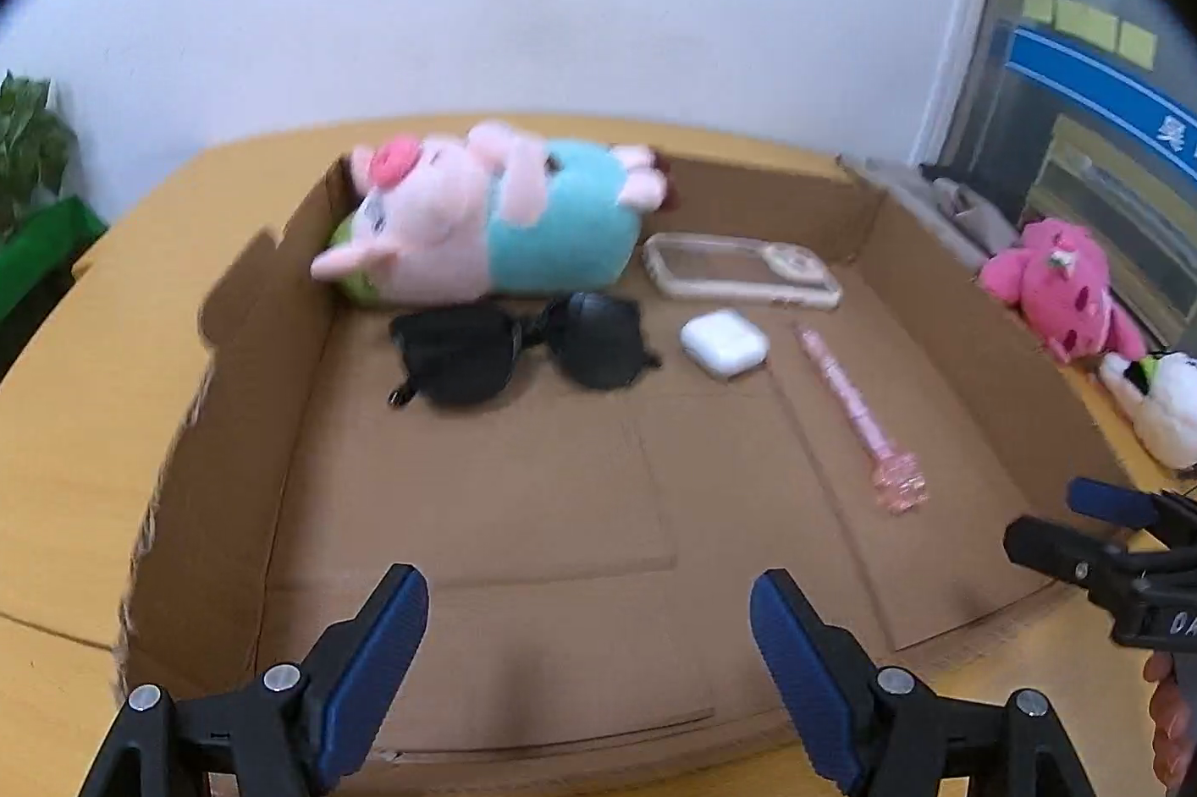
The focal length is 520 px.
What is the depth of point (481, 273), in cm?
26.3
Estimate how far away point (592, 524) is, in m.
0.212
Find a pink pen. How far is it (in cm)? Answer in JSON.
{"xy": [859, 420], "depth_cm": 26.9}
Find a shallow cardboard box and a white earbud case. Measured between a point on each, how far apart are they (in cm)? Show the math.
Shallow cardboard box: pixel (195, 522), depth ≈ 13.4 cm
White earbud case: pixel (723, 343), depth ≈ 27.7 cm
Offset across the image ≈ 21.9 cm
Depth offset = 27.7 - 13.4 = 14.3 cm
Straight-line distance = sqrt(offset across the image^2 + depth offset^2) = sqrt(21.9^2 + 14.3^2) = 26.2 cm
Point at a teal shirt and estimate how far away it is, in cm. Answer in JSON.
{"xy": [499, 230], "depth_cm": 24.9}
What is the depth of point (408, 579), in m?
0.100
